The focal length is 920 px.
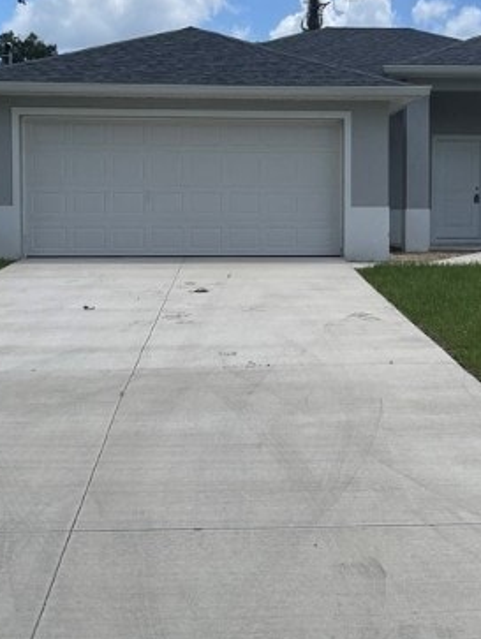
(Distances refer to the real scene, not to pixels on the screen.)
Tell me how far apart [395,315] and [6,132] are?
7905 mm

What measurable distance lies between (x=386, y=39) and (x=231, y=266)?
892 centimetres

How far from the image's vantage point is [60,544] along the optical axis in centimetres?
427

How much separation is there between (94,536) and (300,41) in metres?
17.5

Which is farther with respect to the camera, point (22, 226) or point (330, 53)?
point (330, 53)

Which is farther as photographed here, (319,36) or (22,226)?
(319,36)

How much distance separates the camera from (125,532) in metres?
4.39

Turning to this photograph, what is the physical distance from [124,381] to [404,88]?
342 inches

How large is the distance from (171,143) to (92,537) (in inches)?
430

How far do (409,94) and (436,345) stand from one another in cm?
722

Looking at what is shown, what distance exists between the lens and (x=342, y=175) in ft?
48.1

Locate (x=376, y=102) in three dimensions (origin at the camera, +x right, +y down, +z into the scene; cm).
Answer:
(218, -348, 1441)

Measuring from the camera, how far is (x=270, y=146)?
1466cm

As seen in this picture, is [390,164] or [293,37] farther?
[293,37]

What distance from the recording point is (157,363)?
7444 mm

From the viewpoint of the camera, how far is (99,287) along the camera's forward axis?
1149 cm

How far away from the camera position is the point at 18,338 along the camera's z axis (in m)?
8.53

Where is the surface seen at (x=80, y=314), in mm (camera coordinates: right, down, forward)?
(-1648, -68, 9705)

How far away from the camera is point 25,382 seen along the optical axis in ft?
22.8

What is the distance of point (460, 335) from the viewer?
7963 mm

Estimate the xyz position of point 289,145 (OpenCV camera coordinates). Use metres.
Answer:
(0.80, -2.83, 14.69)

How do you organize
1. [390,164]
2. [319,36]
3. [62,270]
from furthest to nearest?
[319,36] → [390,164] → [62,270]

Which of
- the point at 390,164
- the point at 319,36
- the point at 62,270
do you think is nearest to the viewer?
the point at 62,270
